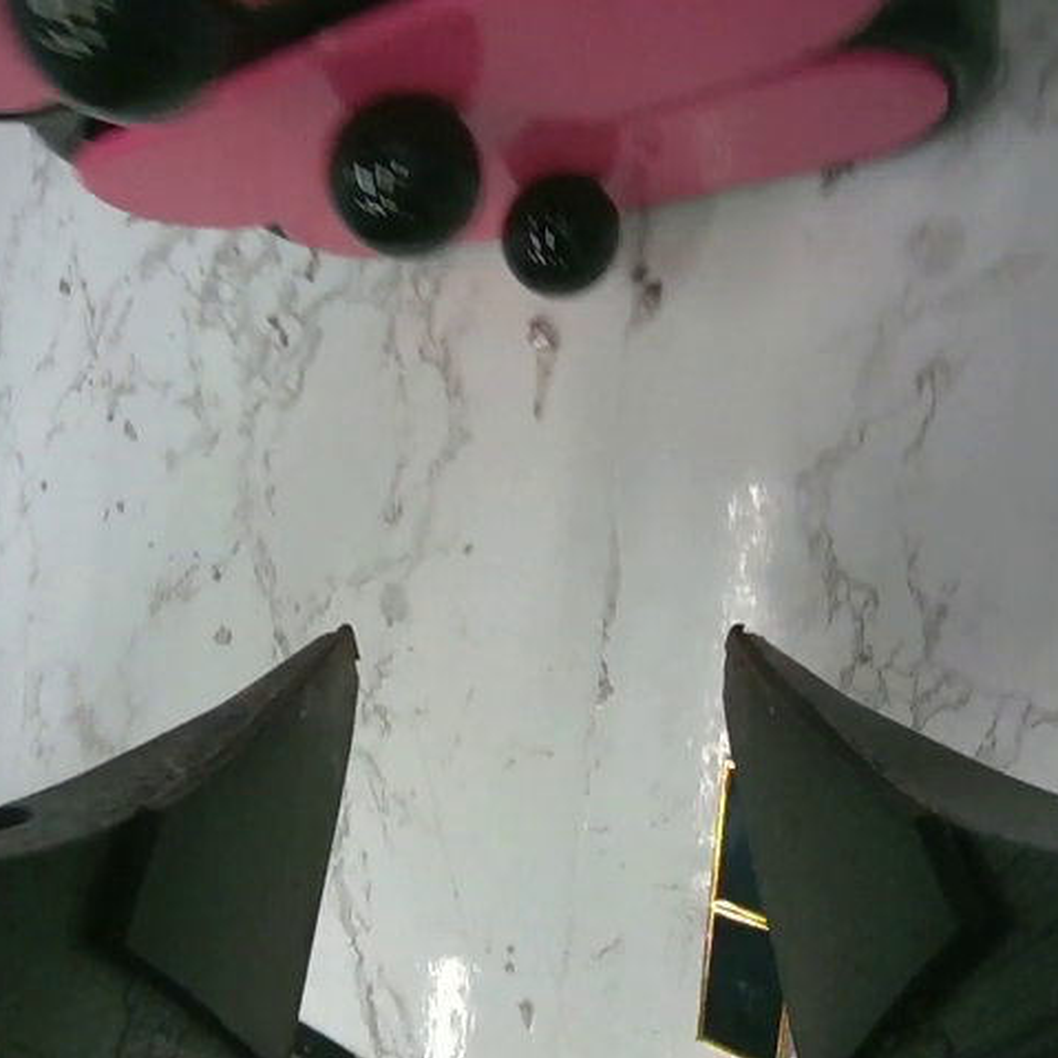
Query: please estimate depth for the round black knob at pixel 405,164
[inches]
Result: Relative to the camera, the round black knob at pixel 405,164 sits at a depth of 6 in.
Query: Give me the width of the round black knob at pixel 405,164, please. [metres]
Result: The breadth of the round black knob at pixel 405,164 is about 0.03 m.
